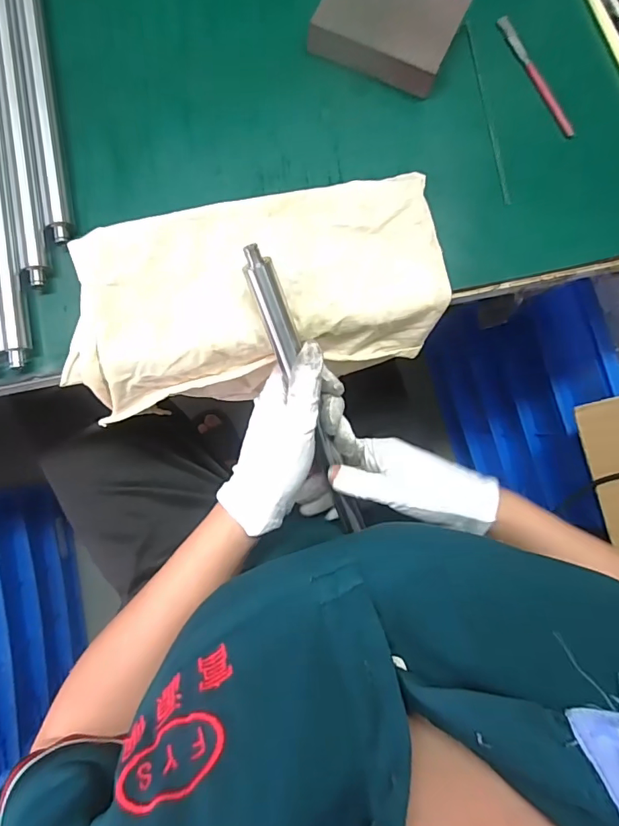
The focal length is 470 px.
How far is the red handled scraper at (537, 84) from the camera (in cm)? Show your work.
Edges: (500, 18), (572, 138)
Real span ~ 10.3 cm
Span in pixels = sqrt((572 - 500)**2 + (138 - 18)**2) = 140 px
Distance = focal length * real span / span in pixels = 470 * 10.3 / 140 = 34.6 cm
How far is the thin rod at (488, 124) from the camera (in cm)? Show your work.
Edges: (466, 21), (508, 205)
Real span ~ 13.8 cm
Span in pixels = sqrt((508 - 466)**2 + (205 - 21)**2) = 189 px
Distance = focal length * real span / span in pixels = 470 * 13.8 / 189 = 34.3 cm
